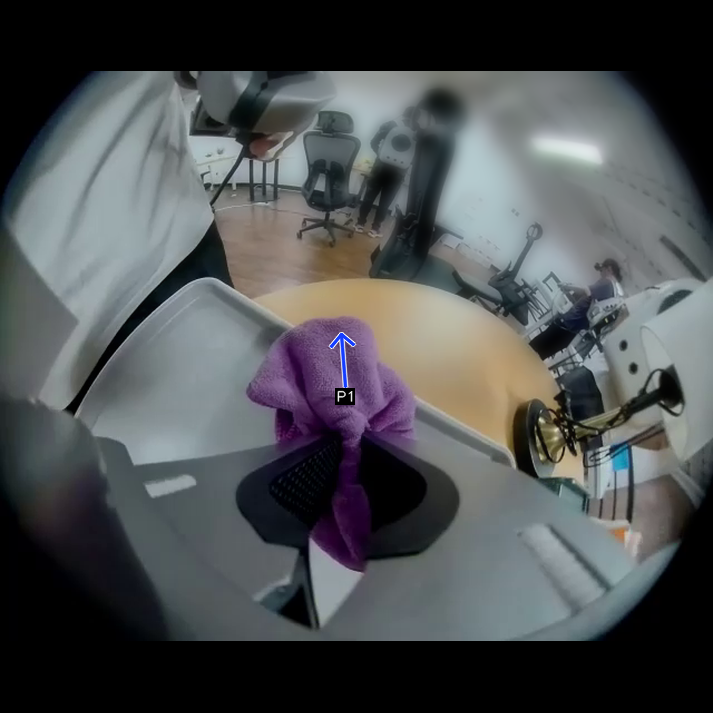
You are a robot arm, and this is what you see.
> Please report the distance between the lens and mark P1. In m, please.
I'd say 0.109 metres.
